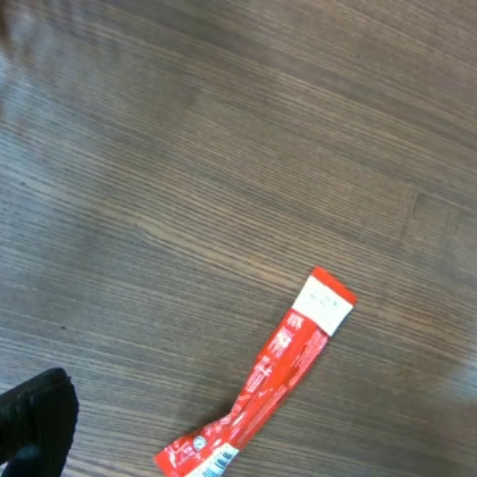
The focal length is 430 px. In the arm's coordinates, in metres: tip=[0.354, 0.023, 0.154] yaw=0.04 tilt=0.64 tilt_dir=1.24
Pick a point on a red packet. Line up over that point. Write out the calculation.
Red packet: pixel (198, 456)
Spot straight below the gripper: (215, 333)
Gap right in the picture ≈ -0.009 m
Gap up in the picture ≈ -0.067 m
Picture right, in the arm's axes = (cos(yaw), sin(yaw)) = (cos(0.04), sin(0.04)) = (0.999, 0.040)
Picture up, in the arm's axes = (-sin(yaw), cos(yaw)) = (-0.040, 0.999)
Move = gap right × picture right + gap up × picture up = -0.009 × (0.999, 0.040) + (-0.067) × (-0.040, 0.999) = (-0.006, -0.067) m
Goal = tip + move = (0.354, 0.023) + (-0.006, -0.067) = (0.348, -0.044) m
Length of the move = √((-0.006)² + (-0.067)²) = 0.067 m
Lined up before moving (within 0.02 m)? 0.067 ≥ 0.02, so no
